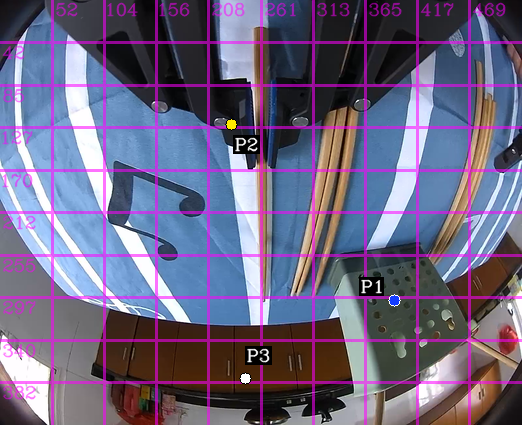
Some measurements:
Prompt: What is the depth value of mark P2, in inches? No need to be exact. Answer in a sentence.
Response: It's about 3 inches away.

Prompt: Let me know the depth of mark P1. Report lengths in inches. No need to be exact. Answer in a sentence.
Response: The depth is 6 inches.

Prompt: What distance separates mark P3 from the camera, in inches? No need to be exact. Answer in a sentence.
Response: I'd say 36 inches.

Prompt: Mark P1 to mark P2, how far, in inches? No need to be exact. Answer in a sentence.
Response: I get 7 inches.

